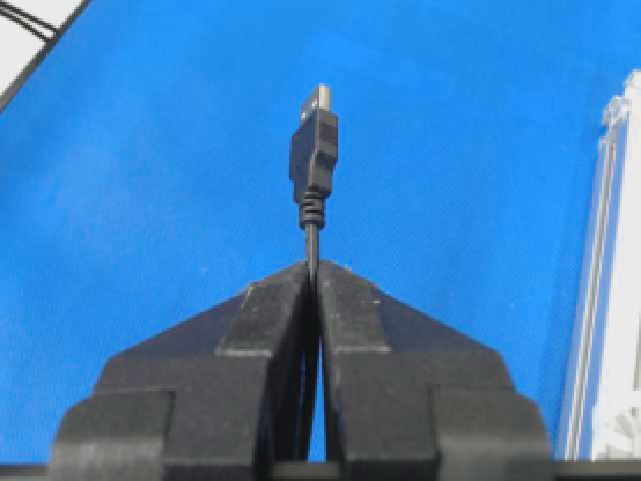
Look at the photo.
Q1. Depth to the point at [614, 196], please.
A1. About 0.263 m

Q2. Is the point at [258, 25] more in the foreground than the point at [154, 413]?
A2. No

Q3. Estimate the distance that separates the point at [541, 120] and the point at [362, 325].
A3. About 0.232 m

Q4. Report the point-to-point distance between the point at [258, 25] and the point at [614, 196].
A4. About 0.181 m

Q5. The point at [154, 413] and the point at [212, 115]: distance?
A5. About 0.225 m

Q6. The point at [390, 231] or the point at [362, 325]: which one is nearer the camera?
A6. The point at [362, 325]

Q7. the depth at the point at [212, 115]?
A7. About 0.288 m

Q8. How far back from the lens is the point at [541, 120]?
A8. About 0.305 m

